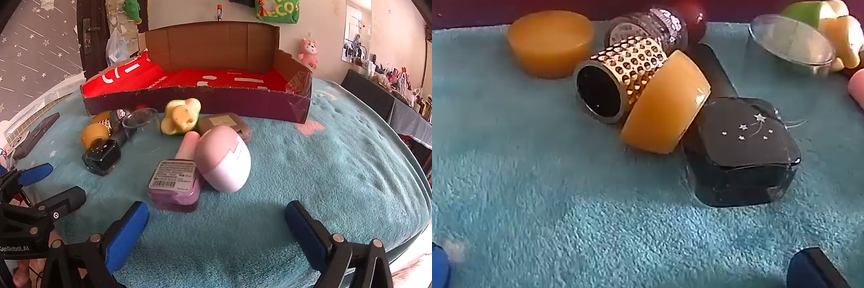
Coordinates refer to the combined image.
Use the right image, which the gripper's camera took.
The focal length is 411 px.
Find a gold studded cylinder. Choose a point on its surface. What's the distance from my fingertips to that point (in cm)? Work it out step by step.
Where the fingertips would meet: pixel (616, 240), depth ≈ 13.1 cm
Gold studded cylinder: pixel (616, 78), depth ≈ 14.1 cm
Ahead = object depth - fingertip depth = 14.1 - 13.1 = 1.0 cm
Right of the fingertips ≈ 0.0 cm
Down from the fingertips ≈ -5.4 cm
Total distance = √(ahead² + right² + down²) = √(1.0² + 0.0² + (-5.4)²) = 5.5 cm
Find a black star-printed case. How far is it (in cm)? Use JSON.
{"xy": [744, 161], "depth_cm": 12.0}
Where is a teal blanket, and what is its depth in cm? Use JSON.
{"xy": [553, 227], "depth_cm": 11.8}
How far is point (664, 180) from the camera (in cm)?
13.5
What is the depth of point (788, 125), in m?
0.162
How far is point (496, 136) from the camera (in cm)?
14.4
